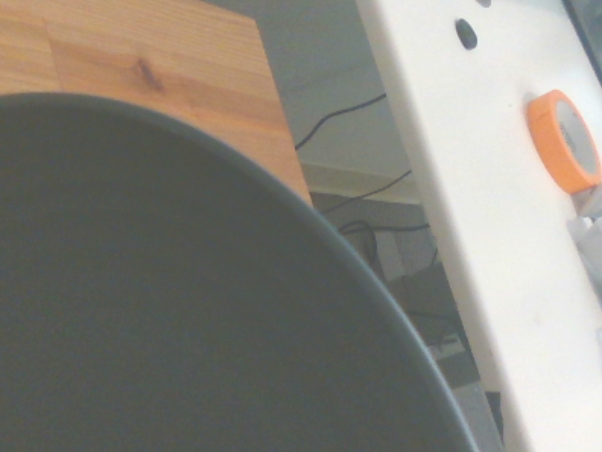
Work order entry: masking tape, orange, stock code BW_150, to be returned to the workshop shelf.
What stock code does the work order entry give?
BW_150

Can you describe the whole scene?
A big dark grey object with a curved edge covers much of the lower left, and a wooden surface with a knot lies behind it. On the right is a white surface with a hole in it and a roll of orange tape. In the gap between the two surfaces, dark cables run above the floor area.

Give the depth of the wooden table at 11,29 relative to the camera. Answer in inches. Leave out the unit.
16.9

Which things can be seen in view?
A dark rounded object, a wooden surface, a white surface, a roll of orange tape and some dark cables.

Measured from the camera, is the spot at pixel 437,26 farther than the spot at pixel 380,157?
No

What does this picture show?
A large dark grey rounded object fills the lower left, in front of a wooden surface and a white surface with a roll of orange tape on it.

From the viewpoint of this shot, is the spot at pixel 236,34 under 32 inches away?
Yes

